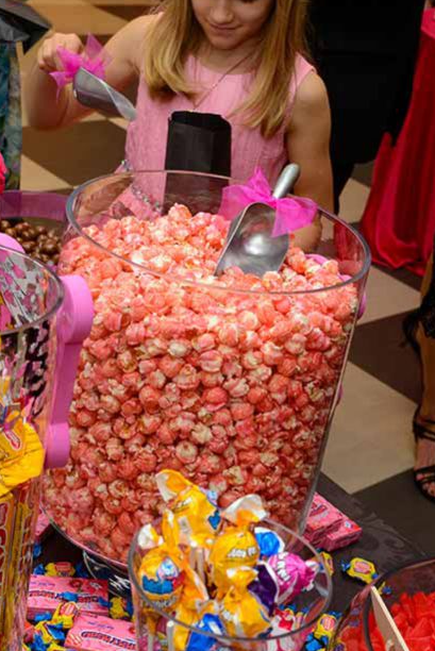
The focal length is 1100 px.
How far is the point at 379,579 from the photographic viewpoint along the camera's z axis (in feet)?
3.27

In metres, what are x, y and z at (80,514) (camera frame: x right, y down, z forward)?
(-0.14, 0.20, 1.15)

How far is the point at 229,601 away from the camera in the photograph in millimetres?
675

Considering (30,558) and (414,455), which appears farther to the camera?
(414,455)

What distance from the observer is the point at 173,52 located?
191 cm

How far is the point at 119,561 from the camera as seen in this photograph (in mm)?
1126

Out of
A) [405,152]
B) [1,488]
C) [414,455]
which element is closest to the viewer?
[1,488]

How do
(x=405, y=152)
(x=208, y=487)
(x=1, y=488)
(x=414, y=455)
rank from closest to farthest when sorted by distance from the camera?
1. (x=1, y=488)
2. (x=208, y=487)
3. (x=414, y=455)
4. (x=405, y=152)

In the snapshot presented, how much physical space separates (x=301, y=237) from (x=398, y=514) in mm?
1570

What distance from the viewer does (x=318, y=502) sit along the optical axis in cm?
137

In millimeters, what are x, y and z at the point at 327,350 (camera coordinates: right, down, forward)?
(114, 26, 1149)

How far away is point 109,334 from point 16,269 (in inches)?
9.2

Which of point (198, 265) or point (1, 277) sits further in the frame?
point (198, 265)

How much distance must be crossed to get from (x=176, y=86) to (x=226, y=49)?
106mm

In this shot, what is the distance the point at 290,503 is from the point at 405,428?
196 centimetres

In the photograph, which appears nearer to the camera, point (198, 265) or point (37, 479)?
point (37, 479)

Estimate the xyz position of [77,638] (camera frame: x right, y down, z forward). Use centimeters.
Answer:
(-14, 31, 106)

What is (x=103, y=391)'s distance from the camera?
1.11m

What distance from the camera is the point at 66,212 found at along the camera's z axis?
1.21m

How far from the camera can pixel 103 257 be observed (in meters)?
1.15

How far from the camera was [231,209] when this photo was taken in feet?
4.45

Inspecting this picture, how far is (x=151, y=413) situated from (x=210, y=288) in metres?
0.14

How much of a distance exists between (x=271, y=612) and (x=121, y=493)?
0.45 metres
